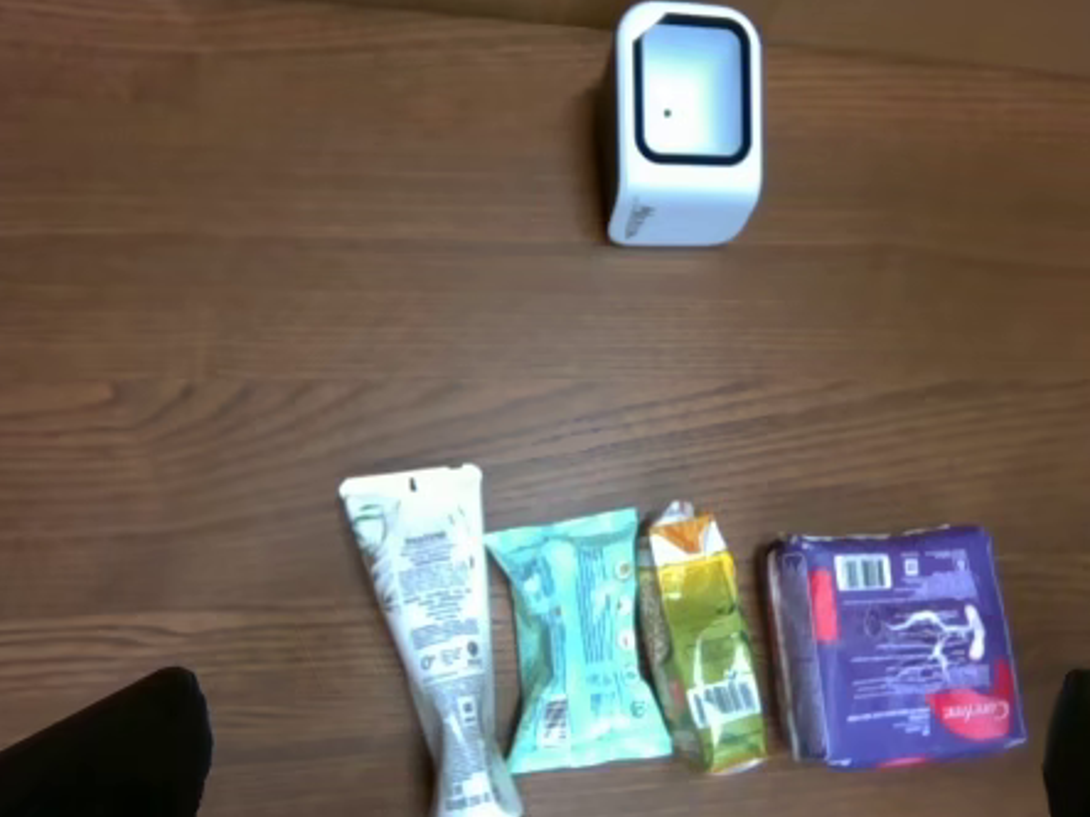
> Which direction in the image, down or up, should the tube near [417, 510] be moved toward the purple packet near [891, 633]?
down
> Going by the photo, to move the green packet near [591, 722] to where the purple packet near [891, 633] is, would you go right or left?
right
> If the purple packet near [891, 633] were picked up and set down at the tube, which way would it have moved across the image: left or right?
left
> Estimate the width of the purple packet near [891, 633]: is it above 200 mm? (yes/no)
no
> As seen in the frame, should the green packet near [591, 722] be carried up or down to reach the tube?
up
